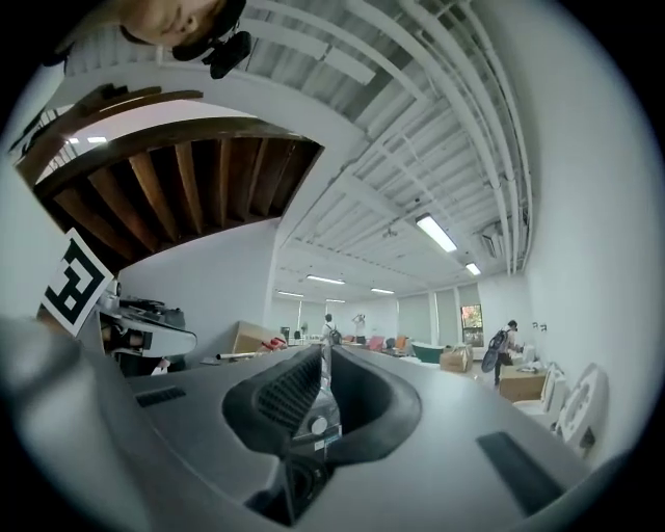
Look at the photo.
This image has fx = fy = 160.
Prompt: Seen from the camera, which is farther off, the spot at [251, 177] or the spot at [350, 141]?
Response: spot at [251, 177]

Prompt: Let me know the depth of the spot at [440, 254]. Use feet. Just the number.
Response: 10.0

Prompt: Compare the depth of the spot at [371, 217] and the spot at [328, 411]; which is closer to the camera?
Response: spot at [328, 411]

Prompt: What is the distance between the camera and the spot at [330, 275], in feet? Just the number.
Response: 15.9

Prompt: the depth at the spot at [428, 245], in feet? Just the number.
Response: 9.1

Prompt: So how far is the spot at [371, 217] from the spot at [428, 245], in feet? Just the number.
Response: 5.0

